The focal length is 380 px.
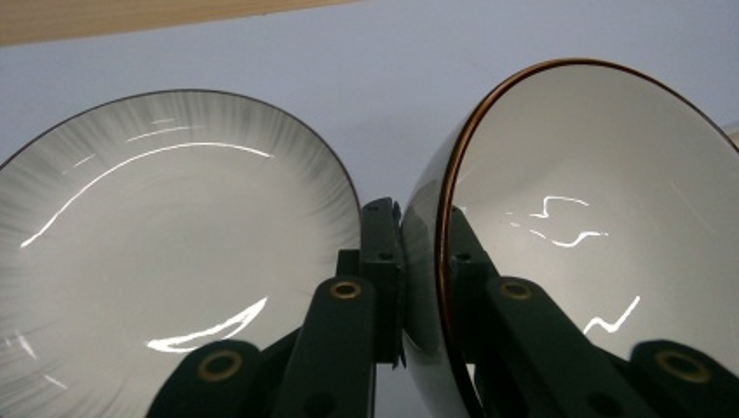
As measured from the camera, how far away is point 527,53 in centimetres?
32.8

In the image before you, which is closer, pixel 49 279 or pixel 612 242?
pixel 612 242

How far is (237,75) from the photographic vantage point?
269mm

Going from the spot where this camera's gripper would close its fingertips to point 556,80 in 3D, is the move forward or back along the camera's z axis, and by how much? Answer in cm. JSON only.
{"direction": "back", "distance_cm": 2.0}

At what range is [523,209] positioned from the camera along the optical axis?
0.122m

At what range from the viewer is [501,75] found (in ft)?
1.017

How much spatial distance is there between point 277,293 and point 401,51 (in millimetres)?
216

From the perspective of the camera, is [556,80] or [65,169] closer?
[556,80]

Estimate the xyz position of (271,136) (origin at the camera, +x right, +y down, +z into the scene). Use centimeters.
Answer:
(-5.9, -4.3, 22.5)

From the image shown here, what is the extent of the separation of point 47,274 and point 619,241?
24.4cm

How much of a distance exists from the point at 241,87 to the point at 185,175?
81mm

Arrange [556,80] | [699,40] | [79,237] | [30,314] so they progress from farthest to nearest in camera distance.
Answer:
[699,40] > [79,237] > [30,314] > [556,80]

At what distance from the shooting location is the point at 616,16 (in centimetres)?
37.6

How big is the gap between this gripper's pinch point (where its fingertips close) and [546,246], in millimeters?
49

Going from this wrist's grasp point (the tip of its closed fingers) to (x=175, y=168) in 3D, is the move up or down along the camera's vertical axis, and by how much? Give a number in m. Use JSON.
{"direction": "up", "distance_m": 0.031}

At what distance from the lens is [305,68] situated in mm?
281

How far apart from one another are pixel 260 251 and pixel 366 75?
159 millimetres

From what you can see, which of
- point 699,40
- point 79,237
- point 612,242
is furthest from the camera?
point 699,40

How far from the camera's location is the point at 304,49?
0.290m

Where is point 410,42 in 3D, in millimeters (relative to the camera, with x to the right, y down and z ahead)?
(34, -138, 312)

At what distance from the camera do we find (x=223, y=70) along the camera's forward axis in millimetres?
269

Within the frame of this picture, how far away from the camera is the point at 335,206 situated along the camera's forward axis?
20.9 cm

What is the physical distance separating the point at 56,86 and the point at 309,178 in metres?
0.179

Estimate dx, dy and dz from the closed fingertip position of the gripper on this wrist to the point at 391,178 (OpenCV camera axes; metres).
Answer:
(0.004, -0.028, 0.134)

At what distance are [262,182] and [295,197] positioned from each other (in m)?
0.023

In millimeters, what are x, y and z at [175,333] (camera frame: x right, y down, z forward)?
(-94, 60, 182)
